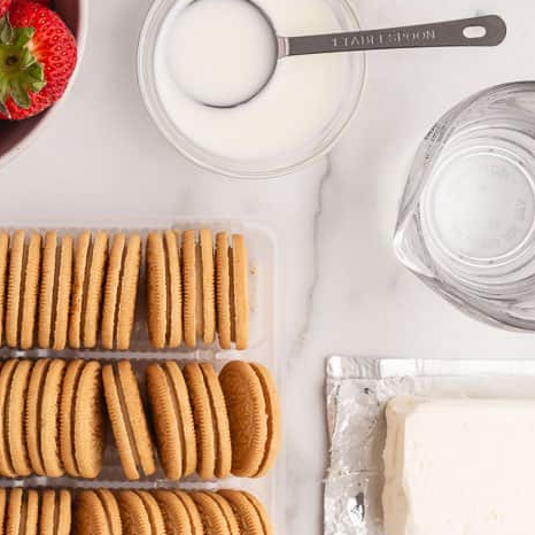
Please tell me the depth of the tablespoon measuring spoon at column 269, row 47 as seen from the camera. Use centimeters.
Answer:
Roughly 60.0 cm.
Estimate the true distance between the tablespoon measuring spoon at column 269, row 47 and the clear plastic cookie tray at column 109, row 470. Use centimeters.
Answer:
It's about 17.1 cm.
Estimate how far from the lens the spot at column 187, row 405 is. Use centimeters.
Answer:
Its depth is about 55.7 cm.
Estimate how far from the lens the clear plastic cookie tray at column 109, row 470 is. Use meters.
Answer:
0.586 m or so.
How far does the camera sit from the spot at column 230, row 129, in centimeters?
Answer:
Looks like 59.7 cm.
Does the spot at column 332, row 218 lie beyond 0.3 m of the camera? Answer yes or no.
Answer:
Yes
